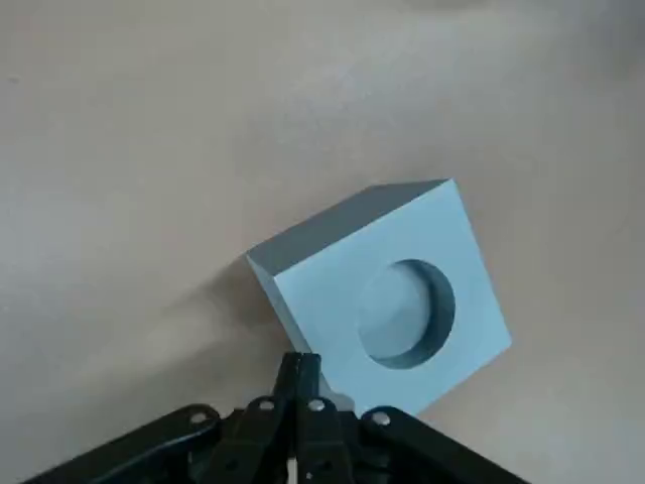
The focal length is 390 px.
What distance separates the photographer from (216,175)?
21.2cm

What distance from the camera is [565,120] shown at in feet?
0.911

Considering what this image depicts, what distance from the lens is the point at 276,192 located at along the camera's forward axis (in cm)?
22.3

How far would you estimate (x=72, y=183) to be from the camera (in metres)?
0.192

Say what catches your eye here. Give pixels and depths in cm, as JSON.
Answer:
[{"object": "block", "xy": [388, 295], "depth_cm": 18.0}]

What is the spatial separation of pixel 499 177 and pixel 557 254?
0.264ft

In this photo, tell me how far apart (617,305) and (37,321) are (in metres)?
0.404

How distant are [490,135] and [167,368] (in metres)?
0.248

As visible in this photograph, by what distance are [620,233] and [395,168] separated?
8.10 inches

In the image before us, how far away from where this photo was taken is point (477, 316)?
0.181 meters

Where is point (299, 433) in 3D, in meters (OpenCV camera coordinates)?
(-0.006, 0.046, 0.096)

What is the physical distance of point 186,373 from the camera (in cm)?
22.0

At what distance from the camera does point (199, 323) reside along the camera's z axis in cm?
21.9

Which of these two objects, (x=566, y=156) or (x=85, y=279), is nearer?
(x=85, y=279)

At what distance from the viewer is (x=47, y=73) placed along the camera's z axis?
18.3 centimetres

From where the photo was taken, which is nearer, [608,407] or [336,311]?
[336,311]

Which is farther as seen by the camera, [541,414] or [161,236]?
[541,414]

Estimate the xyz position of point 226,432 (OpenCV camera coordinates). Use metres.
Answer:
(-0.026, 0.049, 0.103)
